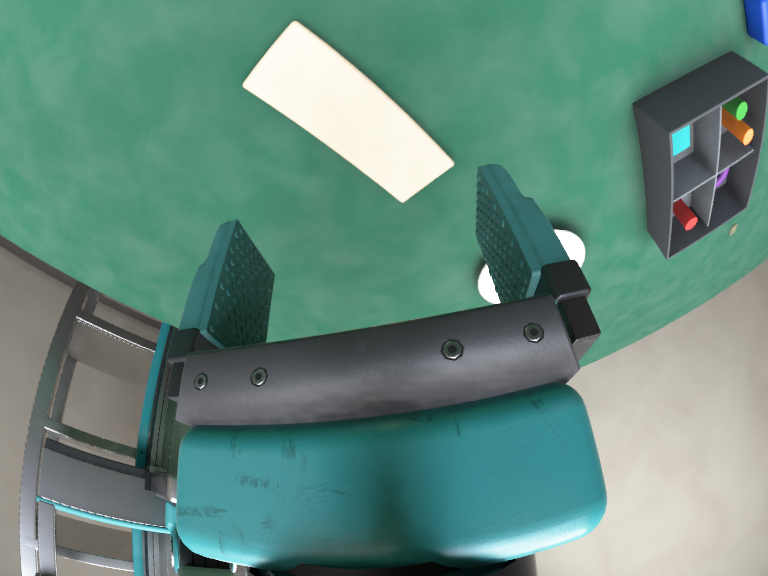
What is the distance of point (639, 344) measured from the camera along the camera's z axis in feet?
4.802

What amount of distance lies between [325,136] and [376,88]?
44 millimetres

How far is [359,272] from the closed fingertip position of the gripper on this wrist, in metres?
0.172

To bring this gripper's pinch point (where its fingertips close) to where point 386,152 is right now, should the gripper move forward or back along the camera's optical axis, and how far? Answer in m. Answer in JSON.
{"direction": "forward", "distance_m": 0.066}

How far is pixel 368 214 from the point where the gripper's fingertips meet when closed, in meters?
0.119

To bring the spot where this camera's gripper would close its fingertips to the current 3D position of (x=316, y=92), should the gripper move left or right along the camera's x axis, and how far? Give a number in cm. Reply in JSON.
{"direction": "left", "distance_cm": 3.0}

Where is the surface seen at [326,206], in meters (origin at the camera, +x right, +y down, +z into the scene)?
(-0.043, -0.061, 0.233)

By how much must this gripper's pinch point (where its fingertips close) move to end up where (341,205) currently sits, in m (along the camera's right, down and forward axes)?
(-0.023, -0.036, 0.105)

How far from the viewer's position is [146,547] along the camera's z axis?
357mm

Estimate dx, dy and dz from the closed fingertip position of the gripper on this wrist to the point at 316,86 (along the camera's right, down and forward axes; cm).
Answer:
(-2.9, -8.8, 2.5)

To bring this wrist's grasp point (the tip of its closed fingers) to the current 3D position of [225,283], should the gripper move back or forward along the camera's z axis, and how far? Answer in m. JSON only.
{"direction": "back", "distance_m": 0.027}

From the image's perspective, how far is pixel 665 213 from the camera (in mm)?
205

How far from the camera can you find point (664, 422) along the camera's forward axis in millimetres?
1177

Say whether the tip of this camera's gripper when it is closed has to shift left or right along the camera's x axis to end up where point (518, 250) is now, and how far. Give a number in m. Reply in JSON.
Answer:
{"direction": "right", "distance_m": 0.047}

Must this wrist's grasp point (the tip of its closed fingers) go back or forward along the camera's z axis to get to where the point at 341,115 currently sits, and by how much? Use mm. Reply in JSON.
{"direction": "forward", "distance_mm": 42}

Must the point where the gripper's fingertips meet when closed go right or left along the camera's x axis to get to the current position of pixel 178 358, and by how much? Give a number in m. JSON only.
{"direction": "left", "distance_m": 0.053}

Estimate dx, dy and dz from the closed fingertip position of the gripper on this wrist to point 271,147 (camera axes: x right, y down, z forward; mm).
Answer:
(-65, -66, 58)

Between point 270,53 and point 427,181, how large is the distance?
134mm

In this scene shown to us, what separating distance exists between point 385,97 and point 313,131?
0.159 feet

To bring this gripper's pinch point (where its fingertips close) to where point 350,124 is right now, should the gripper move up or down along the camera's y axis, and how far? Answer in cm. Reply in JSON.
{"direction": "up", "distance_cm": 7.3}
